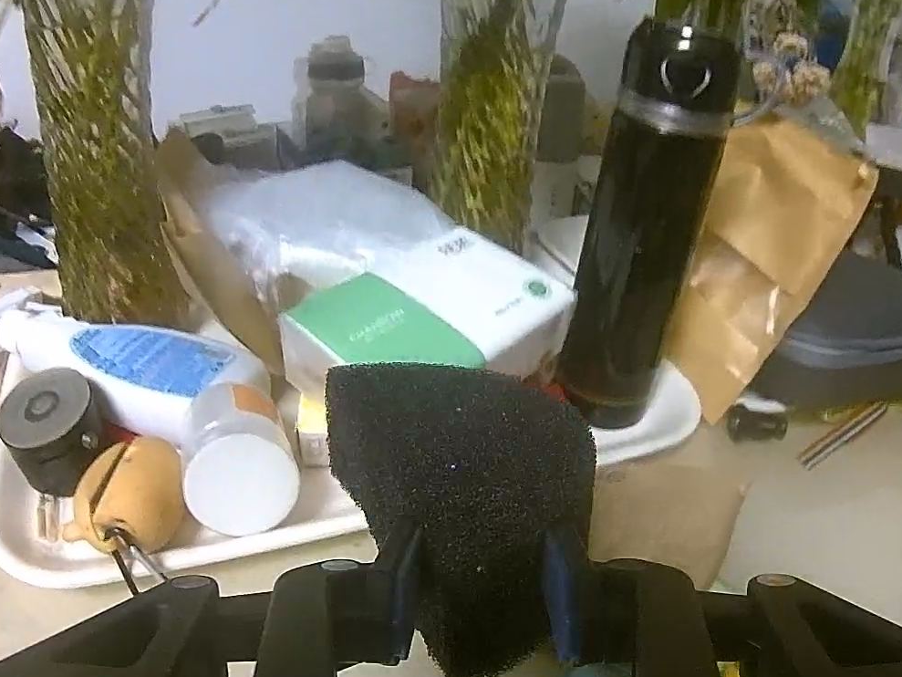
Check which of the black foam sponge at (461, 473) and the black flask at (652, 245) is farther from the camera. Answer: Looks like the black flask.
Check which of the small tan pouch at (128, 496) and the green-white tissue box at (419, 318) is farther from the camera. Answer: Looks like the green-white tissue box.
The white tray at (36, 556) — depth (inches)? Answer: Its depth is about 10.5in.
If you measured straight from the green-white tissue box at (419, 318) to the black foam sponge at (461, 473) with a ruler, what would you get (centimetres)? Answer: That's roughly 18.8cm.
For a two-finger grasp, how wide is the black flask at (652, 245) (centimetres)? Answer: Just about 6.1cm.
